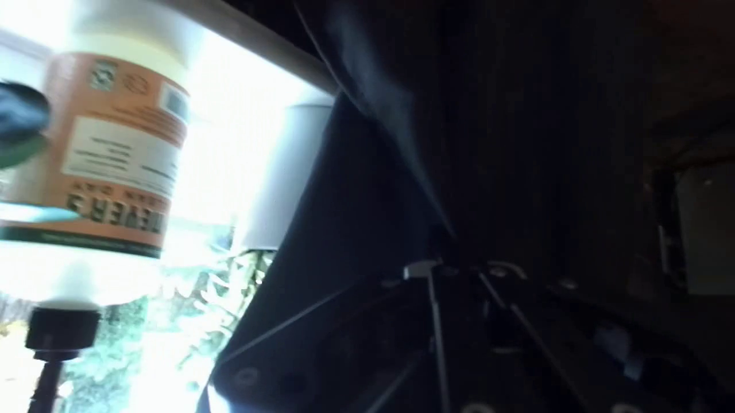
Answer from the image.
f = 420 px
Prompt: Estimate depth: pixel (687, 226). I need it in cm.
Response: Roughly 93.1 cm.

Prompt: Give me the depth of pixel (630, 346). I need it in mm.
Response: Maybe 105 mm.

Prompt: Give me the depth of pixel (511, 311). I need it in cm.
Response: Its depth is about 10.3 cm.

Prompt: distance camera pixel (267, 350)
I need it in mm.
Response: I'd estimate 93 mm.

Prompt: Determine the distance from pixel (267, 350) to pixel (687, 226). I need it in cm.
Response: ~110.7 cm

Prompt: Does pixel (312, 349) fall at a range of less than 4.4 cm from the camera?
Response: Nope.

